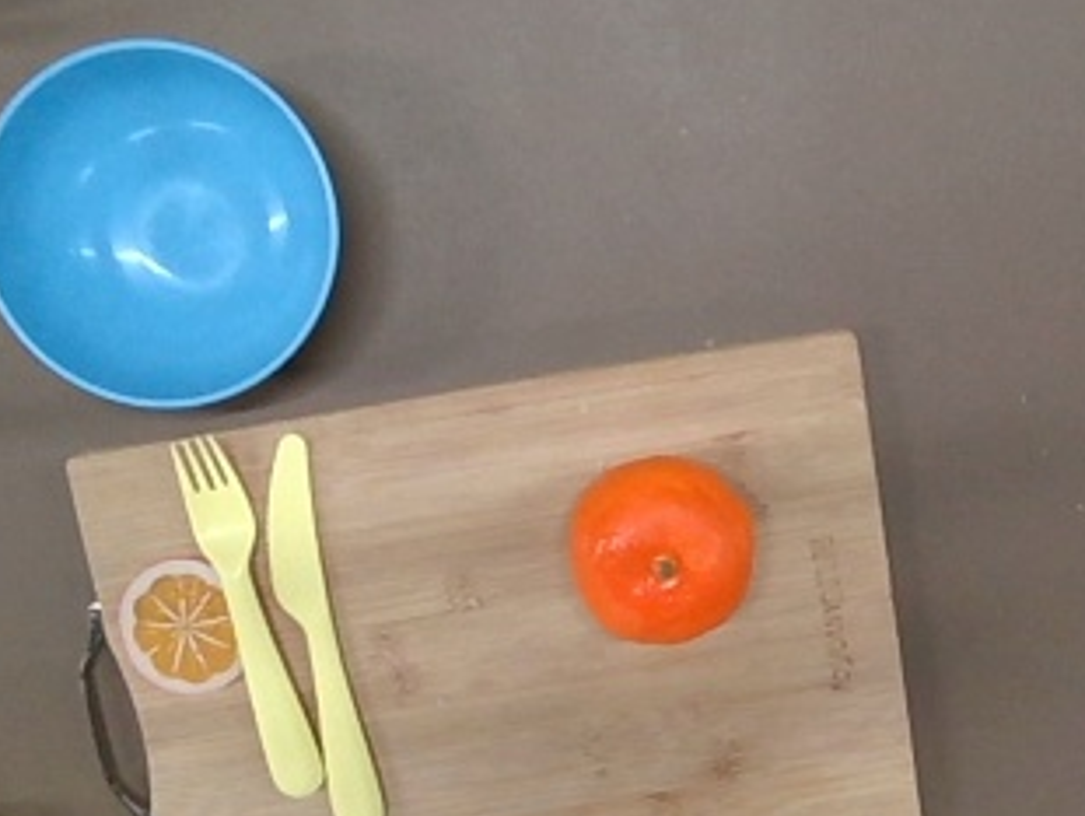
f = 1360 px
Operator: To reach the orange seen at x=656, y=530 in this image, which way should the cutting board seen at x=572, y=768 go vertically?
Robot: up
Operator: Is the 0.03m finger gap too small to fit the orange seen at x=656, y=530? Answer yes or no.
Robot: yes
